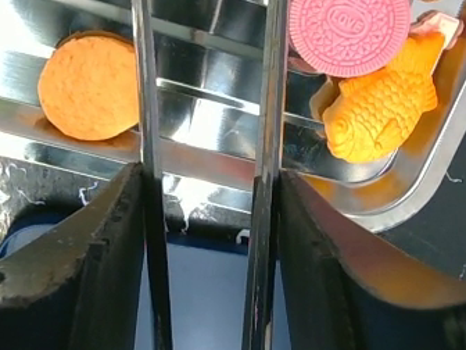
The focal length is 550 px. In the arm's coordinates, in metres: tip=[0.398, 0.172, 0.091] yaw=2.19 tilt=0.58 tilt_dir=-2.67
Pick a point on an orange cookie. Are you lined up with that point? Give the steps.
Orange cookie: at (89, 89)
Where the gripper would land: (197, 99)
Error right in the image ≈ -0.042 m
Error up in the image ≈ 0.009 m
Image right, in the arm's axes = (cos(yaw), sin(yaw)) = (cos(2.19), sin(2.19)) = (-0.580, 0.814)
Image up, in the arm's axes = (-sin(yaw), cos(yaw)) = (-0.814, -0.580)
Move = error right × image right + error up × image up = -0.042 × (-0.580, 0.814) + 0.009 × (-0.814, -0.580) = (0.017, -0.039) m
Goal = tip + move = (0.398, 0.172) + (0.017, -0.039) = (0.415, 0.133) m
Distance to move = √(0.017² + (-0.039)²) = 0.043 m
Lined up (within 0.02 m)? 0.043 ≥ 0.02, so no
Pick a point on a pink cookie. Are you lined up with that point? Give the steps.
Pink cookie: at (350, 9)
Where the gripper would land: (197, 99)
Error right in the image ≈ 0.058 m
Error up in the image ≈ 0.037 m
Image right, in the arm's axes = (cos(yaw), sin(yaw)) = (cos(2.19), sin(2.19)) = (-0.580, 0.814)
Image up, in the arm's axes = (-sin(yaw), cos(yaw)) = (-0.814, -0.580)
Move = error right × image right + error up × image up = 0.058 × (-0.580, 0.814) + 0.037 × (-0.814, -0.580) = (-0.064, 0.026) m
Goal = tip + move = (0.398, 0.172) + (-0.064, 0.026) = (0.334, 0.198) m
Distance to move = √((-0.064)² + 0.026²) = 0.069 m
Lined up (within 0.02 m)? 0.069 ≥ 0.02, so no
